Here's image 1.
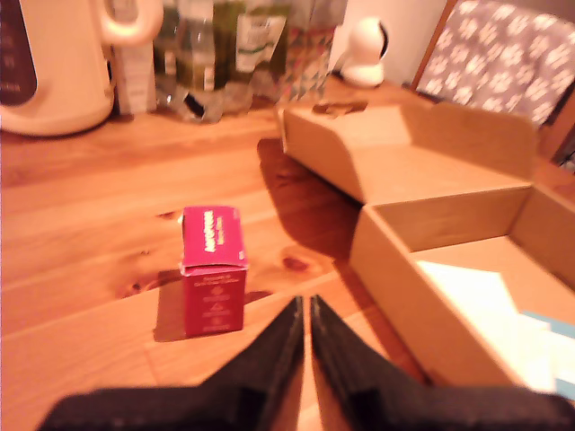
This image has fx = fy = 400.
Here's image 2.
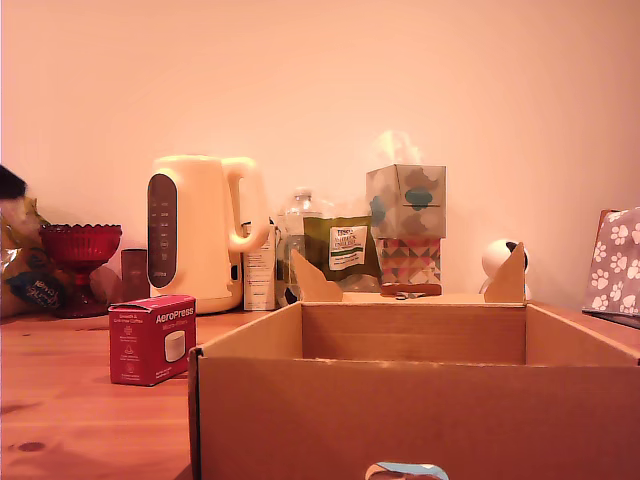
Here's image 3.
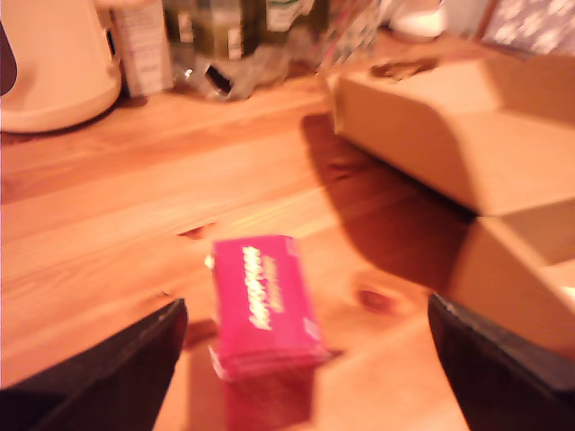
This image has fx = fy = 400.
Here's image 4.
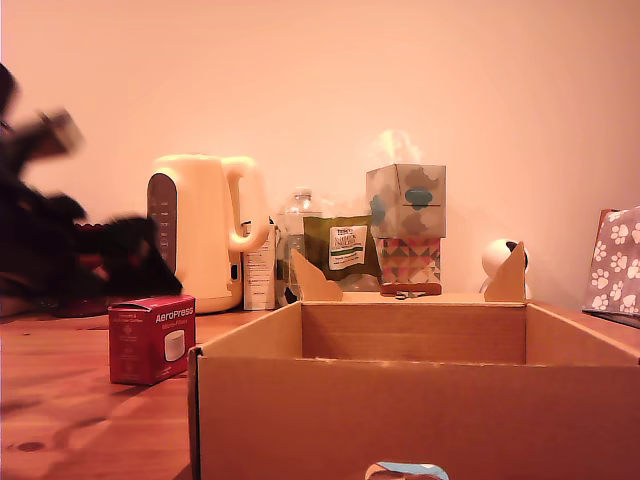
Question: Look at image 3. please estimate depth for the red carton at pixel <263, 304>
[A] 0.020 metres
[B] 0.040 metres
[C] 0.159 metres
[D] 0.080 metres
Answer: [C]

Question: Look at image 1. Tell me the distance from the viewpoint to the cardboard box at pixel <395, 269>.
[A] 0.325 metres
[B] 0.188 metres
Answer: [A]

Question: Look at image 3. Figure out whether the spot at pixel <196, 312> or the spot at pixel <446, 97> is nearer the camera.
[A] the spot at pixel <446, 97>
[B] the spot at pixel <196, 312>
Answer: [B]

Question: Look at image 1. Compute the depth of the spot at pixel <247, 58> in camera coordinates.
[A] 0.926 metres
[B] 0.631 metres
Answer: [B]

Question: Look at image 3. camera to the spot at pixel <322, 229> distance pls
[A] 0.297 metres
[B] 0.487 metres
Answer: [A]

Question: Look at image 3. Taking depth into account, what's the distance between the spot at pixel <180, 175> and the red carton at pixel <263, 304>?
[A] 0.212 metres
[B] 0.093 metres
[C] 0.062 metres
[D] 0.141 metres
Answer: [A]

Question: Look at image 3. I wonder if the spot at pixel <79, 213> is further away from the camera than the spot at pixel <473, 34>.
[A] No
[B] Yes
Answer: [A]

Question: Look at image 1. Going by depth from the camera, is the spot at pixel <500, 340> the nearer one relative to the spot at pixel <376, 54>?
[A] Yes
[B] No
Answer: [A]

